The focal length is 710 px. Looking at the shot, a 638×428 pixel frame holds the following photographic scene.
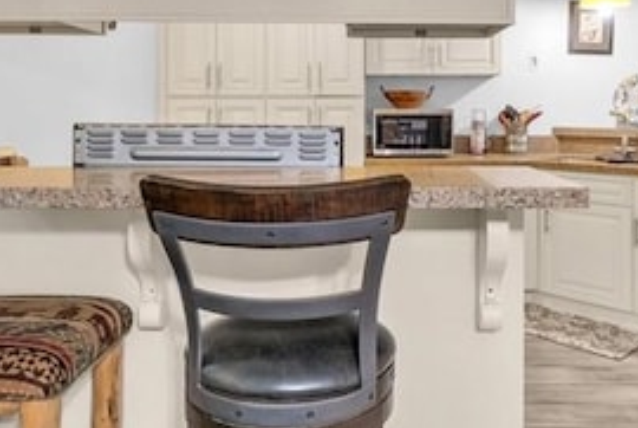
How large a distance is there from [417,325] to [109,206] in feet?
2.51

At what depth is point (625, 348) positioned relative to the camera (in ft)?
11.5

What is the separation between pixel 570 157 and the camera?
436cm

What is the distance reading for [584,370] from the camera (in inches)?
129

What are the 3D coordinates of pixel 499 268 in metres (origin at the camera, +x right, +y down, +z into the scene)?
(0.40, 0.11, 1.57)

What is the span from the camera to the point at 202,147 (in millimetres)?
1754

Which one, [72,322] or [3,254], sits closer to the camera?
[72,322]

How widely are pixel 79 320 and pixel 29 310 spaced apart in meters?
0.12

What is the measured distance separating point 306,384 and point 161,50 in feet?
10.4

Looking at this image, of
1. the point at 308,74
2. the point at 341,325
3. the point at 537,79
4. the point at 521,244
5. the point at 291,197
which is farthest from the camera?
the point at 537,79

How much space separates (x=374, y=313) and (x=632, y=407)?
83.7 inches

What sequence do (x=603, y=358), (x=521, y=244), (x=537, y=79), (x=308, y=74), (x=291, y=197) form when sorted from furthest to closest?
(x=537, y=79), (x=308, y=74), (x=603, y=358), (x=521, y=244), (x=291, y=197)

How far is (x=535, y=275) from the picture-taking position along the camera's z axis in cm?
426

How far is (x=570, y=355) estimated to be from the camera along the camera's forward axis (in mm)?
3463

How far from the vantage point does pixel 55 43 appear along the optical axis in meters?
4.13

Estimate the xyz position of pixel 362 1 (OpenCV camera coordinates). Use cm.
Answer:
(12, -56, 180)

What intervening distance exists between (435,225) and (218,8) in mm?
791

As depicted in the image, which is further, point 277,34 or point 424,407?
point 277,34

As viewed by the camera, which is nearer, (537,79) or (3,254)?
(3,254)

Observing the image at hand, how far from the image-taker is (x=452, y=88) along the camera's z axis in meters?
4.73

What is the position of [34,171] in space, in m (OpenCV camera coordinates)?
(-0.68, -0.11, 1.77)

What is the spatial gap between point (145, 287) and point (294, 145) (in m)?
0.47

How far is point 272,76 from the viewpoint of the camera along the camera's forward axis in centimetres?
403
